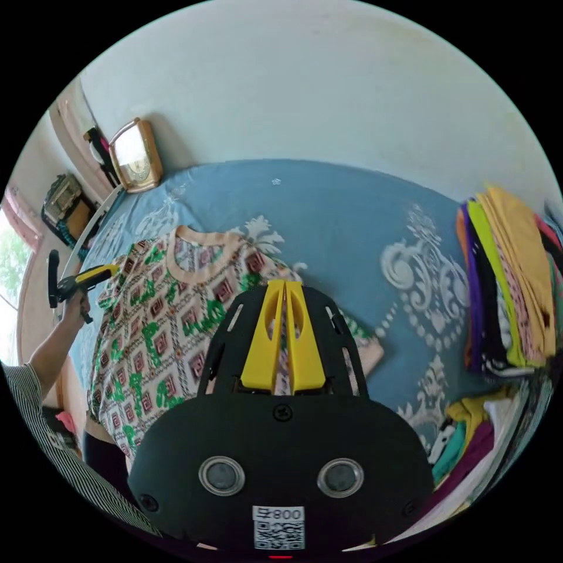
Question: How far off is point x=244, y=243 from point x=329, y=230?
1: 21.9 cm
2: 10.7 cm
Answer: 1

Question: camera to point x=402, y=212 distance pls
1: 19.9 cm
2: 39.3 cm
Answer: 2

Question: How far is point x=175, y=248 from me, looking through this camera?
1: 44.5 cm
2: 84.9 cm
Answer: 1

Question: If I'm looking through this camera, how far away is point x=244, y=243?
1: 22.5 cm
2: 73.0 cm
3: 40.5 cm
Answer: 3

